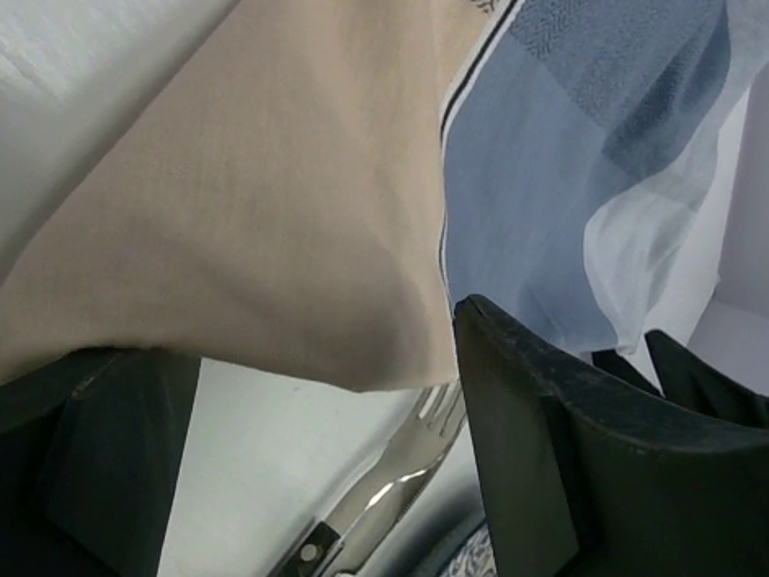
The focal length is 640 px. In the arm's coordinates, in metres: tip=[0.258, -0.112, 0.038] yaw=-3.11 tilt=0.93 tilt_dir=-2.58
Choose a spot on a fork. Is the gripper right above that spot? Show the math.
Fork: at (337, 548)
Spot straight below the gripper: (328, 309)
Gap right in the image ≈ 0.028 m
Gap up in the image ≈ -0.135 m
Image right, in the arm's axes = (cos(yaw), sin(yaw)) = (cos(-3.11), sin(-3.11)) = (-1.000, -0.032)
Image up, in the arm's axes = (-sin(yaw), cos(yaw)) = (0.032, -1.000)
Move = gap right · image right + gap up · image up = 0.028 · (-1.000, -0.032) + (-0.135) · (0.032, -1.000) = (-0.032, 0.134) m
New position = tip + move = (0.258, -0.112) + (-0.032, 0.134) = (0.226, 0.022) m
Length of the move = √((-0.032)² + 0.134²) = 0.138 m
Lined up (within 0.02 m)? 0.138 ≥ 0.02, so no
